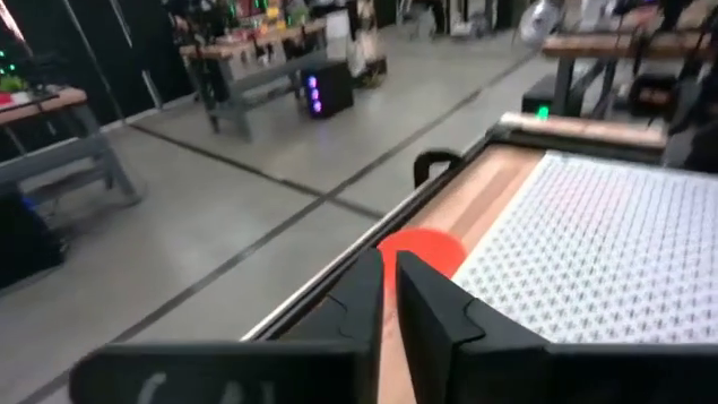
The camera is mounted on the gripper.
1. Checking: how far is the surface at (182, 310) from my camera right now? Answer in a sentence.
It's 1.71 m away.
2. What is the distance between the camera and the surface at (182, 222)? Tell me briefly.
Roughly 2.42 m.
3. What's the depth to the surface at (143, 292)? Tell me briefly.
Close to 1.87 m.
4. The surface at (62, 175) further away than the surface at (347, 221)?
Yep
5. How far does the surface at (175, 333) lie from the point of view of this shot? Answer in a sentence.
It's roughly 1.60 m from the lens.
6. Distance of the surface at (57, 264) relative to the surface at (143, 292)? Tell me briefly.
Looks like 0.78 m.
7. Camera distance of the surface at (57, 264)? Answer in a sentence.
Its depth is about 2.19 m.
